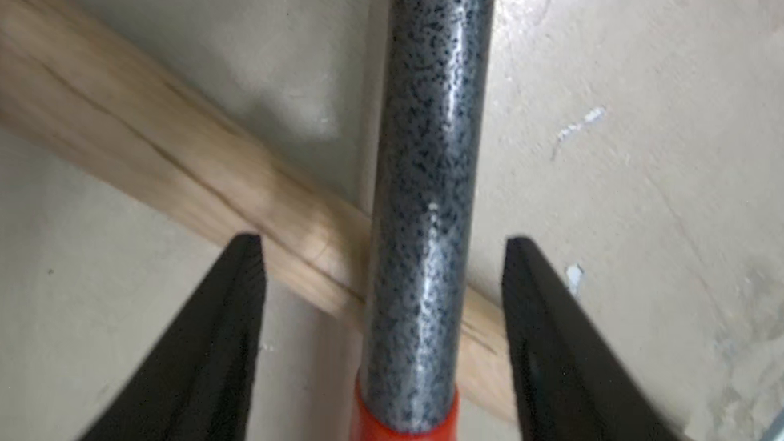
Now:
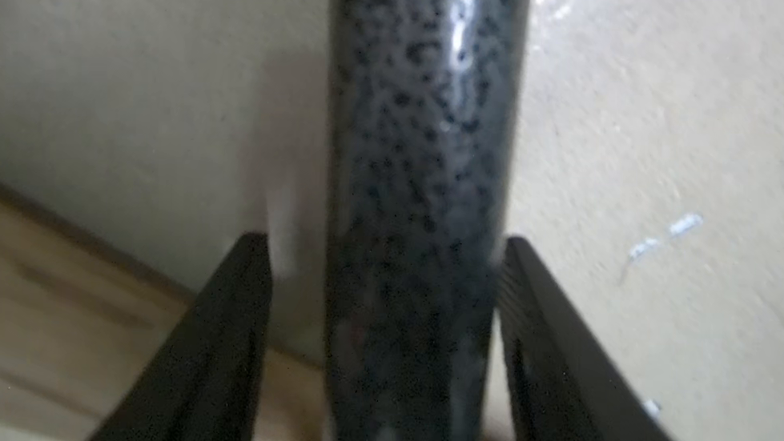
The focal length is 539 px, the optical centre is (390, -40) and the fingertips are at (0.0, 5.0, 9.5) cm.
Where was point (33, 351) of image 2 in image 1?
[176, 134]
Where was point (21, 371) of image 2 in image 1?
[168, 147]
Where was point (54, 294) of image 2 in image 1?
[187, 104]
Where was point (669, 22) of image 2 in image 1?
out of view
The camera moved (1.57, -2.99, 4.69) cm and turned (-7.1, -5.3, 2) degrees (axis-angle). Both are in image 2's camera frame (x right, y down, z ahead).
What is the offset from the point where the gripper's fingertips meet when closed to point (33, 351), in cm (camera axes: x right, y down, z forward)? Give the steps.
In image 1: (176, 134)
Lens distortion: small
With the camera's turn undone = (176, 134) rotated by (7.1, 5.3, -2) degrees = (242, 65)
Disparity in y = 65 − 351 = -286 px
Pixels from centre = 65 − (-40) = 105 px
Depth = (focal length × move down − pixels from centre × move ahead) / disparity = (539 × (-2.99) − 105 × 4.69) / (-286) = (-1611.61 − 492.45) / (-286) = -2104.06 / (-286) = 7.4 cm
Right of the camera ≈ -4.9 cm
Down from the camera ≈ 5.0 cm
Offset = (right, down, depth) − fingertips = (-4.9, 5.0, 7.4) − (0.0, 5.0, 9.5) = (-4.9, 0.0, -2.1) cm
Between the fingers? maybe
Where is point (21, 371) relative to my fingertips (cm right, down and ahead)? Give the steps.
In image 1: (168, 147)
Lens distortion: small
With the camera's turn undone = (168, 147) rotated by (7.1, 5.3, -2) degrees = (236, 76)
Disparity in y = 76 − 371 = -295 px
Pixels from centre = 76 − (-40) = 116 px
Depth = (focal length × move down − pixels from centre × move ahead) / disparity = (539 × (-2.99) − 116 × 4.69) / (-295) = (-1611.61 − 544.04) / (-295) = -2155.65 / (-295) = 7.3 cm
Right of the camera ≈ -5.0 cm
Down from the camera ≈ 5.3 cm
Offset = (right, down, depth) − fingertips = (-5.0, 5.3, 7.3) − (0.0, 5.0, 9.5) = (-5.0, 0.3, -2.2) cm
Between the fingers? no
